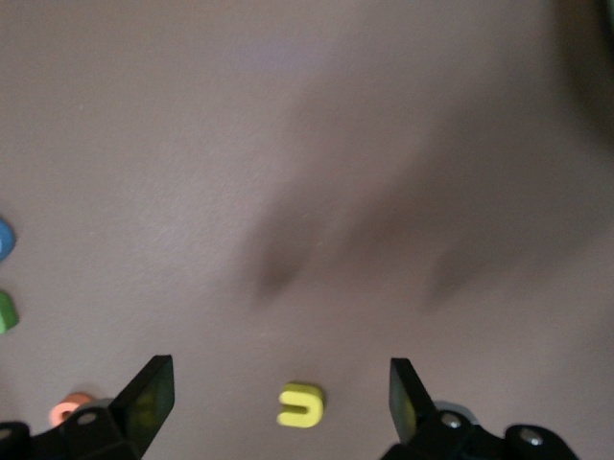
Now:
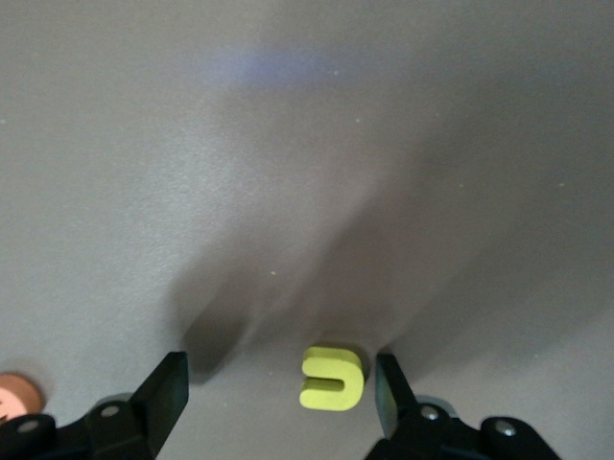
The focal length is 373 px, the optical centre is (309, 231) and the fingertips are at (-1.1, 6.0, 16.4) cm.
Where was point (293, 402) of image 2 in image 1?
[271, 421]
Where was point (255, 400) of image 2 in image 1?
[242, 417]
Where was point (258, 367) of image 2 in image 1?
[245, 391]
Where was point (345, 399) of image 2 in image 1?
[309, 419]
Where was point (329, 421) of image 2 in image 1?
[296, 435]
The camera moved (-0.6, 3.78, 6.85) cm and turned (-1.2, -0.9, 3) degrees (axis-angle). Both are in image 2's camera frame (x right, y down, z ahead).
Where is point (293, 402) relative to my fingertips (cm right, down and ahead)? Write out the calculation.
In image 1: (271, 421)
Lens distortion: small
With the camera's turn undone = (271, 421) rotated by (1.2, 0.9, -3) degrees = (287, 413)
Shift in y = 413 - 402 = 11 px
Pixels from centre = 413 - 231 = 182 px
Depth = (focal length * move down - pixels from centre * move ahead) / shift = (373 * 3.78 - 182 * 6.85) / 11 = (1409.94 - 1246.7) / 11 = 163.24 / 11 = 14.8 cm
Right of the camera = (x - centre x) * depth / focal length = (293 - 309) * 14.8 / 373 = -0.6 cm
Down from the camera = (y - centre y) * depth / focal length = (402 - 231) * 14.8 / 373 = 6.8 cm
From the fingertips = (right, down, depth) - fingertips = (-0.6, 6.8, 14.8) - (-1.1, 6.0, 16.4) = (0.5, 0.8, -1.6) cm
Between the fingers? yes
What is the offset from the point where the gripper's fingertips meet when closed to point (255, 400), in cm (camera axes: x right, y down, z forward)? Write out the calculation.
In image 1: (242, 417)
Lens distortion: small, but the shift is too small to rely on once the turn is undone
Estimated depth: about 15.5 cm
Right of the camera = (x - centre x) * depth / focal length = (255 - 309) * 15.5 / 373 = -2.2 cm
Down from the camera = (y - centre y) * depth / focal length = (400 - 231) * 15.5 / 373 = 7.0 cm
From the fingertips = (right, down, depth) - fingertips = (-2.2, 7.0, 15.5) - (-1.1, 6.0, 16.4) = (-1.1, 1.0, -0.9) cm
Between the fingers? yes
